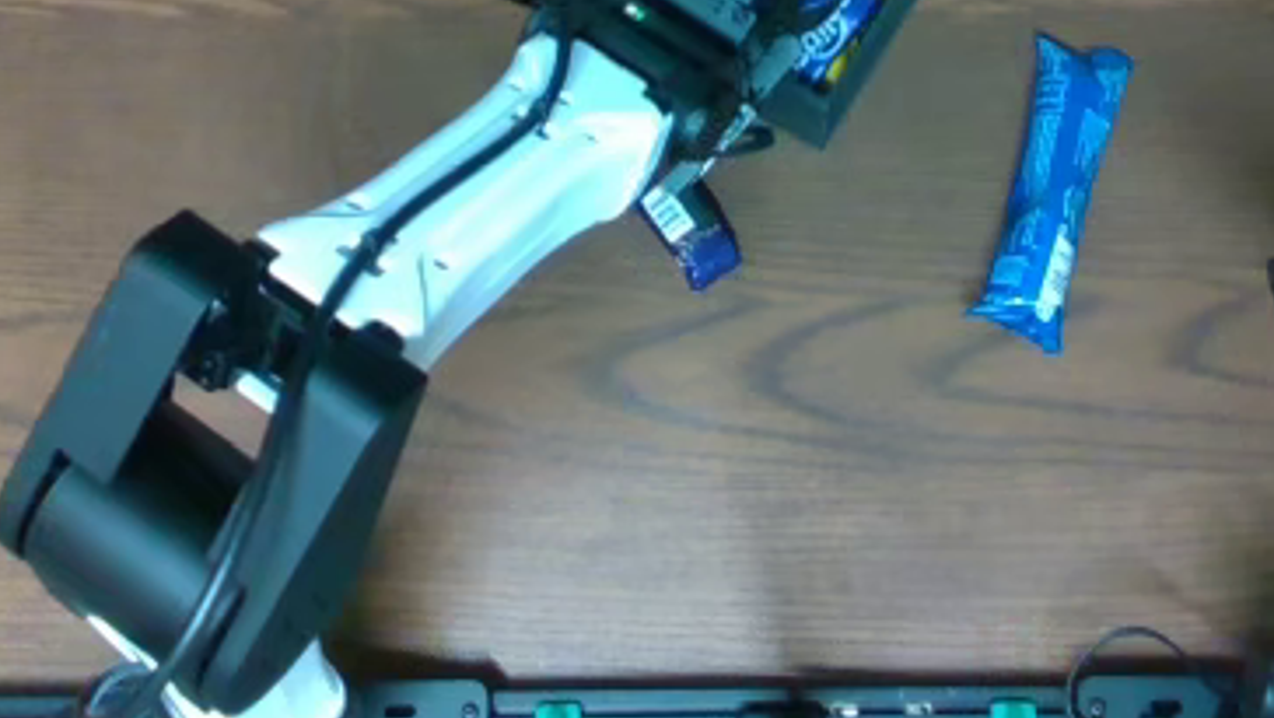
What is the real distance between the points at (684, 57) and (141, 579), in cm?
27.5
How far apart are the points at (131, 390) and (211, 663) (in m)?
0.081
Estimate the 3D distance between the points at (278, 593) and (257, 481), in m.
0.032
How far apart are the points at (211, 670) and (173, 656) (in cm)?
1.4
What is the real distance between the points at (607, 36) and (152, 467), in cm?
23.5
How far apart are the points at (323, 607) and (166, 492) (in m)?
0.067
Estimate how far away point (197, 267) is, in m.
0.459
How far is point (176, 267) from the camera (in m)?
0.457
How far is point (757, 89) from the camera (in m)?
0.802
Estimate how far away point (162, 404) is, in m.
0.500
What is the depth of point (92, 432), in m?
0.462
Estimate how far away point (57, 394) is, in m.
0.464
